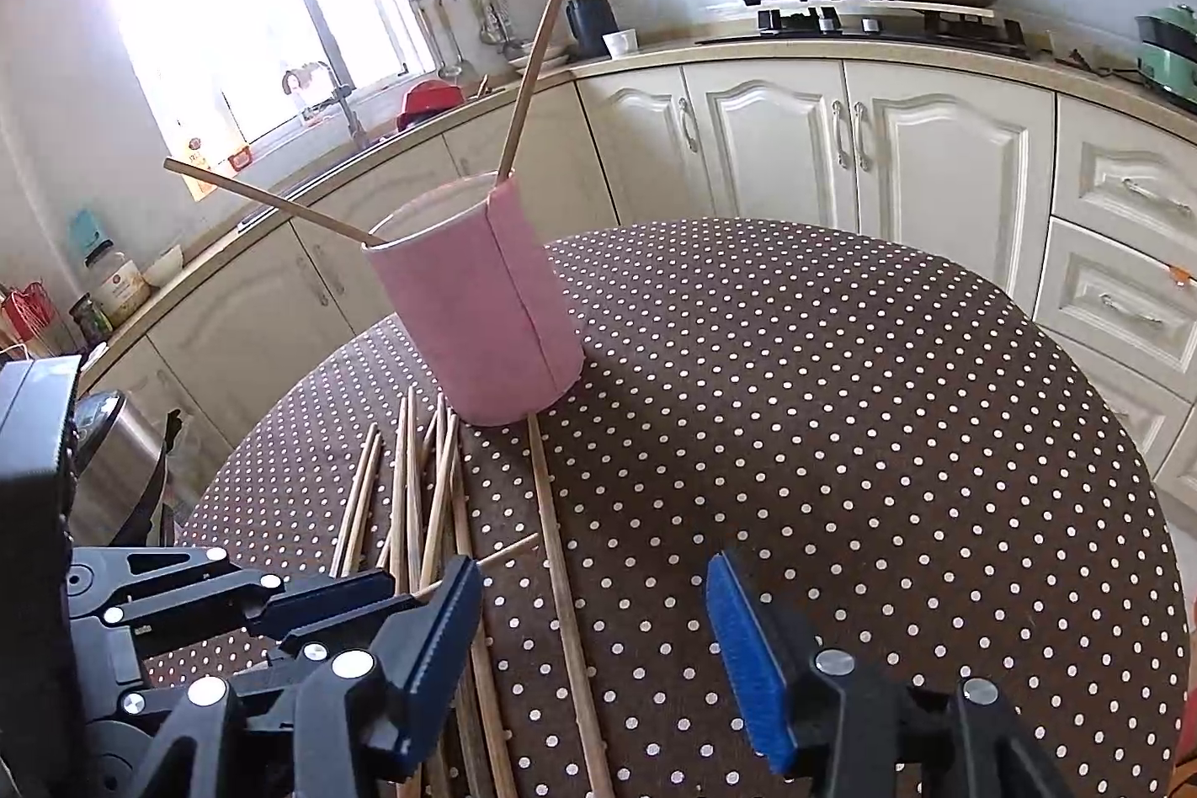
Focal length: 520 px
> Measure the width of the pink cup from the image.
7.5cm.
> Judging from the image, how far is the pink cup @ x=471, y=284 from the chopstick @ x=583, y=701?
17.0cm.
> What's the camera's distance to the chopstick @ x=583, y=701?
15.1cm.
